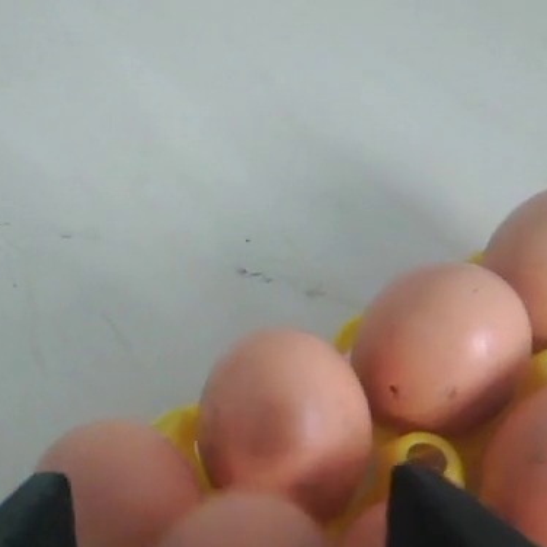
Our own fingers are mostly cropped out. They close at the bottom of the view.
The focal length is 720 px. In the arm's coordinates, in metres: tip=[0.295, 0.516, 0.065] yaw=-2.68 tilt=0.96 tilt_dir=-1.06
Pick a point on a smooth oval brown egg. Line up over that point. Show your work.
Smooth oval brown egg: pixel (285, 418)
Going straight down, the gripper lands at: (229, 523)
Error right in the picture ≈ 0.012 m
Error up in the picture ≈ 0.030 m
Picture right, in the arm's axes = (cos(yaw), sin(yaw)) = (cos(-2.68), sin(-2.68)) = (-0.895, -0.445)
Picture up, in the arm's axes = (-sin(yaw), cos(yaw)) = (0.445, -0.895)
Move = error right * picture right + error up * picture up = 0.012 * (-0.895, -0.445) + 0.030 * (0.445, -0.895) = (0.003, -0.032) m
New position = tip + move = (0.295, 0.516) + (0.003, -0.032) = (0.298, 0.484) m
Distance to move = sqrt(0.003^2 + (-0.032)^2) = 0.032 m
Lined up to begin with (within 0.02 m)? 0.032 >= 0.02, so no
